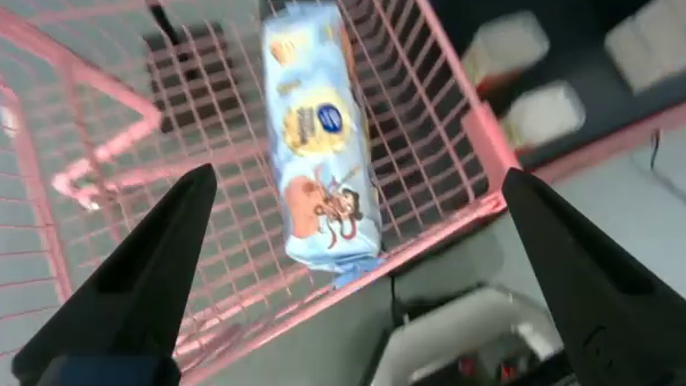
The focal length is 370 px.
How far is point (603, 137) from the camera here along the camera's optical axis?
594 mm

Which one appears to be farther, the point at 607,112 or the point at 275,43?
the point at 607,112

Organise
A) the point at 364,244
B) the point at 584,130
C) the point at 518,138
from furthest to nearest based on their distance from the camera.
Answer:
the point at 584,130, the point at 518,138, the point at 364,244

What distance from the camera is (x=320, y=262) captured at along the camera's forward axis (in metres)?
0.278

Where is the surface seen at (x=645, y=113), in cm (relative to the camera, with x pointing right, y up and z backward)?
(48.5, 12.8, -62.3)

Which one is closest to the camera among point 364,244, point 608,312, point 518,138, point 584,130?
point 608,312

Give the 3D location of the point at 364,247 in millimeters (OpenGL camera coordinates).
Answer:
(15, -40, -276)

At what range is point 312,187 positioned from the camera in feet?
0.943

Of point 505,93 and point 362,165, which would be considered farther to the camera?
point 505,93

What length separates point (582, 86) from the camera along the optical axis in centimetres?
61.1

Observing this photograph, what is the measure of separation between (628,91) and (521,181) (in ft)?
2.178

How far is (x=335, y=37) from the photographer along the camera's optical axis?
323 mm

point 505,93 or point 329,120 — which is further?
point 505,93

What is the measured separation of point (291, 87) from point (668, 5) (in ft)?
1.799

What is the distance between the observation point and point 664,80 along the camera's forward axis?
644mm

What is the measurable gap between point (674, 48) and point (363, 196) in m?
0.551

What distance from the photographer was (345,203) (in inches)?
11.12

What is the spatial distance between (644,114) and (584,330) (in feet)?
2.294

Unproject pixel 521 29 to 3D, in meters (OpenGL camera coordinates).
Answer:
(0.231, 0.214, -0.502)

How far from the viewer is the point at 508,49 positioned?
1.624ft

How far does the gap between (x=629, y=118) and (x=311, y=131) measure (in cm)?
57.8

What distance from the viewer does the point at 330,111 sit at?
0.980ft
